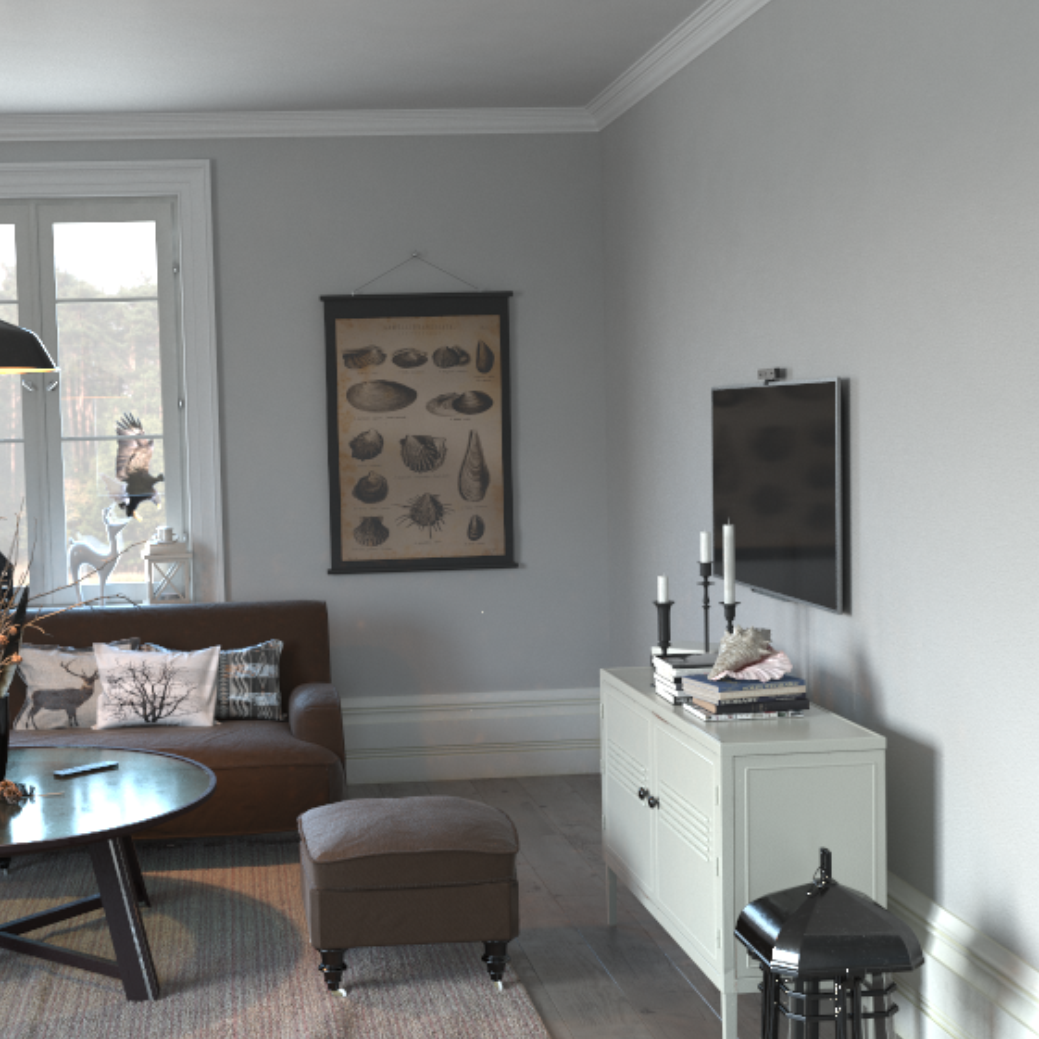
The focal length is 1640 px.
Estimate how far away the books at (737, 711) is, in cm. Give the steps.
Edge pixels: (685, 708), (808, 709)
Physical size ≈ 30.4 cm
Apparent size = sqrt((808 - 685)^2 + (709 - 708)^2) = 123 px
Depth = focal length * physical size / apparent size = 1640 * 30.4 / 123 = 405.3 cm
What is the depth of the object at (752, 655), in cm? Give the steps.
Edge pixels: (711, 666), (791, 666)
Physical size ≈ 19.6 cm
Apparent size = 791 - 711 = 80 px
Depth = focal length * physical size / apparent size = 1640 * 19.6 / 80 = 401.8 cm
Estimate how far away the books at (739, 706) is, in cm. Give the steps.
Edge pixels: (684, 704), (809, 701)
Physical size ≈ 30.6 cm
Apparent size = sqrt((809 - 684)^2 + (704 - 701)^2) = 125 px
Depth = focal length * physical size / apparent size = 1640 * 30.6 / 125 = 401.5 cm
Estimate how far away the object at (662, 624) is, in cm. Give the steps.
Edge pixels: (659, 574), (653, 663)
Physical size ≈ 24.4 cm
Apparent size = sqrt((659 - 653)^2 + (663 - 574)^2) = 89 px
Depth = focal length * physical size / apparent size = 1640 * 24.4 / 89 = 449.6 cm
